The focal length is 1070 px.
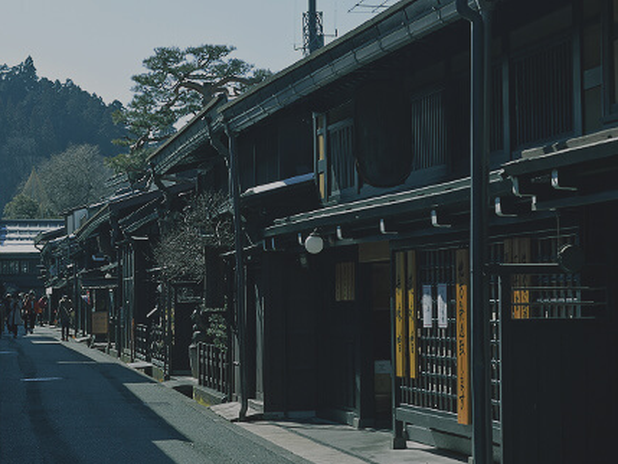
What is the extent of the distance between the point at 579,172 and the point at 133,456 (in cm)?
960

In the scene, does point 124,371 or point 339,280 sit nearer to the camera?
point 339,280

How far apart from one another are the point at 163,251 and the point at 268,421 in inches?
375

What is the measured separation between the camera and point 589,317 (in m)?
11.9

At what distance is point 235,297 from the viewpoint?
2479 centimetres

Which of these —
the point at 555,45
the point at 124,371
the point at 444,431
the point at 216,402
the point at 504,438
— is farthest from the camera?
the point at 124,371

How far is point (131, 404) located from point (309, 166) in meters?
7.16

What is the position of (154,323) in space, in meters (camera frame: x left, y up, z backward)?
(5.36, -3.19, -37.46)

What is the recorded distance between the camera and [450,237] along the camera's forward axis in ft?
51.3

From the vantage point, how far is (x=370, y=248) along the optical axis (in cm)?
1960

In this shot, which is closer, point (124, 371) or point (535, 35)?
point (535, 35)

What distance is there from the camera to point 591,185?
36.7 ft

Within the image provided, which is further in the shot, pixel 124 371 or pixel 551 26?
pixel 124 371

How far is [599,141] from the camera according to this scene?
1018cm

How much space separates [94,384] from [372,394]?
13027 millimetres

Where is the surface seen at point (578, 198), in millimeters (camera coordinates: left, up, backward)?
(-2874, 361, -11278)

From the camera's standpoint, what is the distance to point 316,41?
48.1 m

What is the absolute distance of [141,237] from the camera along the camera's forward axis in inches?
1556

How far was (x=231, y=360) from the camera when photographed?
2501 centimetres

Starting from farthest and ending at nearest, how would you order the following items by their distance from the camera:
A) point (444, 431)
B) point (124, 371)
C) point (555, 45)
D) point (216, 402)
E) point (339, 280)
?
point (124, 371) → point (216, 402) → point (339, 280) → point (444, 431) → point (555, 45)

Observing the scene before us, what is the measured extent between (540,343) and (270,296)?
1149cm

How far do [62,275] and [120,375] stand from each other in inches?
1687

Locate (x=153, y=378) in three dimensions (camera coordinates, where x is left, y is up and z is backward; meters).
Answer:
(4.92, -4.63, -34.07)
